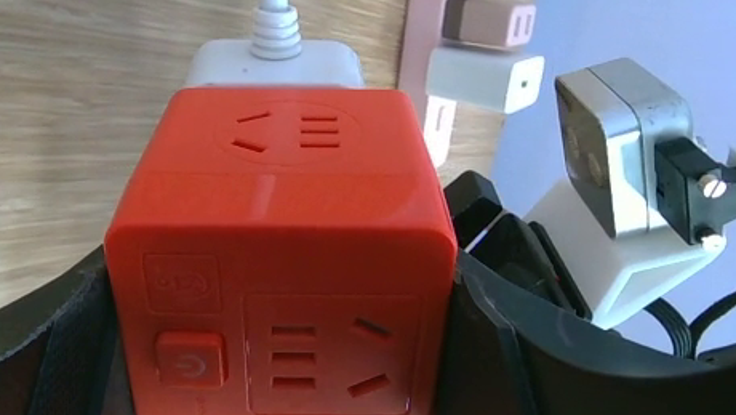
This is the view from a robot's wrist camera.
The true width of the white adapter seen at (500, 82) is 4 cm.
Tip to tip, the white adapter seen at (500, 82) measures about 7 cm.
